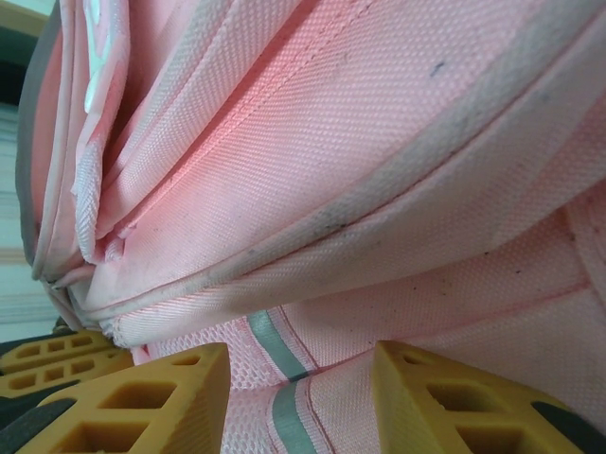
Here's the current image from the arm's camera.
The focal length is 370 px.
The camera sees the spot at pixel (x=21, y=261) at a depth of 0.634 m.
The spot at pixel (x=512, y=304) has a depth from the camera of 0.069 m.
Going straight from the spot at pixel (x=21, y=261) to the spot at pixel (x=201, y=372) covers 0.732 m.
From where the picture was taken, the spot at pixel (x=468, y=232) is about 0.064 m away.
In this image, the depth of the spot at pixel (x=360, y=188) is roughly 0.061 m.
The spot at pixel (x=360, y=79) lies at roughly 0.063 m from the camera.
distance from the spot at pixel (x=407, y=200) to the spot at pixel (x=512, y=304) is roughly 0.031 m
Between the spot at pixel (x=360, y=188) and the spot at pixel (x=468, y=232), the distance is 0.020 m.
